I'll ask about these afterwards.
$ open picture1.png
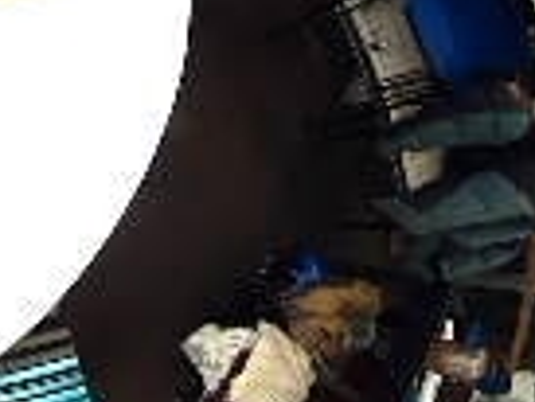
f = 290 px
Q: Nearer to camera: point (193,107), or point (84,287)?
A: point (84,287)
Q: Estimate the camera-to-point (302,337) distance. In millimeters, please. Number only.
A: 972
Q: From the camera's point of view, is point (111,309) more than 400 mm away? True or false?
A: true
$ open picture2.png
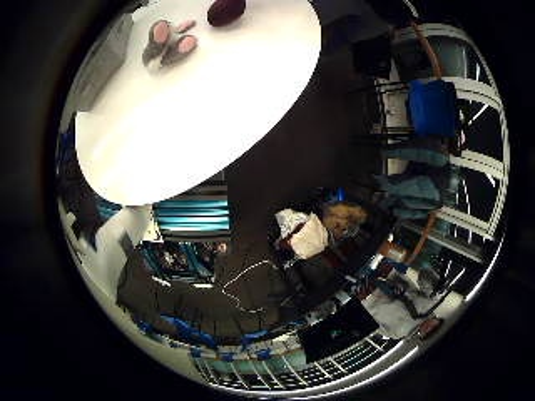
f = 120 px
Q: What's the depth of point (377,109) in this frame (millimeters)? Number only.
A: 1531
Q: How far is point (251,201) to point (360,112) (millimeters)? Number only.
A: 1678
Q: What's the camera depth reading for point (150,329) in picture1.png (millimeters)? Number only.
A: 1039
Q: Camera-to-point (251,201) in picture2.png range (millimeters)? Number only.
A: 1070
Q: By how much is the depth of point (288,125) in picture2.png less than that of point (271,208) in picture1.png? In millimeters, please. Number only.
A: 363
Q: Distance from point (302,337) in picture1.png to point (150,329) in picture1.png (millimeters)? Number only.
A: 583
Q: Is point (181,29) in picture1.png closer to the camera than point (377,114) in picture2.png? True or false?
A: true
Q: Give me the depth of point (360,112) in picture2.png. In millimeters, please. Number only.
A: 1397
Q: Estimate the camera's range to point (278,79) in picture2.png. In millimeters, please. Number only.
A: 252
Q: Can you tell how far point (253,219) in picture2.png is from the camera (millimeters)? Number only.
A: 1106
